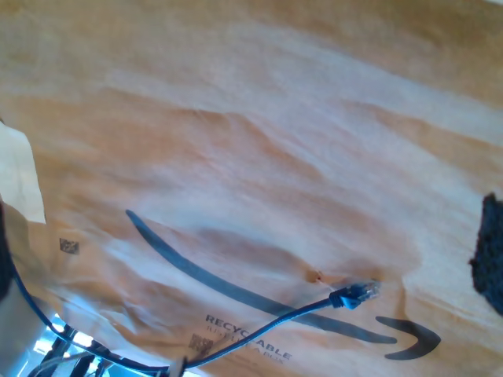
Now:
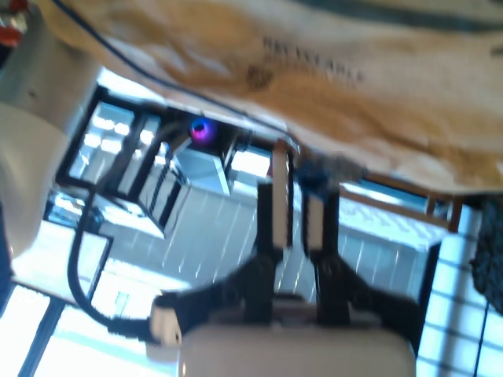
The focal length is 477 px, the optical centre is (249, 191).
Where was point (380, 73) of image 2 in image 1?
[301, 355]
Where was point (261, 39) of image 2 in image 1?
[204, 316]
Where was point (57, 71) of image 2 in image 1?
[16, 320]
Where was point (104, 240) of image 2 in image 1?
out of view
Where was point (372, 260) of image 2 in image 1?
out of view
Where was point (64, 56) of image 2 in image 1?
[25, 306]
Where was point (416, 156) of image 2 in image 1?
out of view
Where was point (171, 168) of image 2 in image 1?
out of view
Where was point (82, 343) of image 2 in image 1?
out of view
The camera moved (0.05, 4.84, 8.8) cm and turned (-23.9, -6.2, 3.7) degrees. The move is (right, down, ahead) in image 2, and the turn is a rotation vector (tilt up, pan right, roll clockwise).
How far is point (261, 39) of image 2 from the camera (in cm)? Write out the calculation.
Match in image 1: (204, 316)
Lens distortion: small
Without the rotation = (204, 316) rotated by (23.9, 6.2, -3.7) degrees = (258, 114)
Shift in y = 114 - 39 = 75 px
Pixels from centre = 114 - 191 = -77 px
Depth = (focal length * move down - pixels from centre * move ahead) / shift = (477 * 4.84 - (-77) * 8.8) / 75 = (2308.68 - (-677.6)) / 75 = 2986.28 / 75 = 39.8 cm
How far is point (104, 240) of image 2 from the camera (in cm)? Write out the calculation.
Match in image 1: out of view, so can't triangulate
Depth by eye ≈ 203.1 cm
